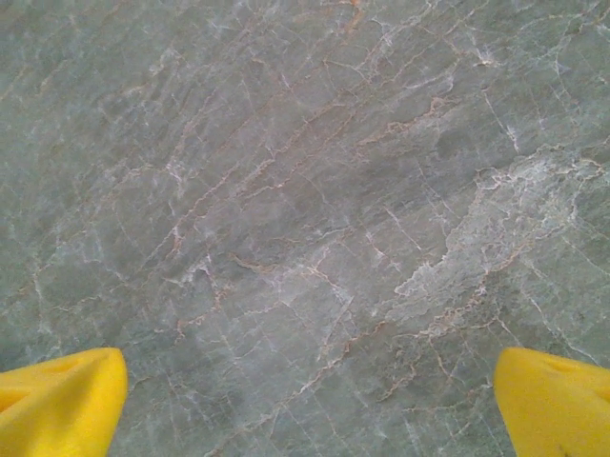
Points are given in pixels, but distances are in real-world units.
How long would a straight line from the spot at 203,29 to the spot at 298,297 be?
Answer:
195 millimetres
Say the depth of the spot at 330,428.
Answer:
173 millimetres
Which of the spot at 298,297 and the spot at 481,300 is the camera farther from?
Answer:
the spot at 298,297
Is the spot at 145,149 farther from the camera than the spot at 575,108, or is it the other way around?
Answer:
the spot at 145,149
Find the distance between the spot at 153,193 and the camera.
Answer:
245 millimetres
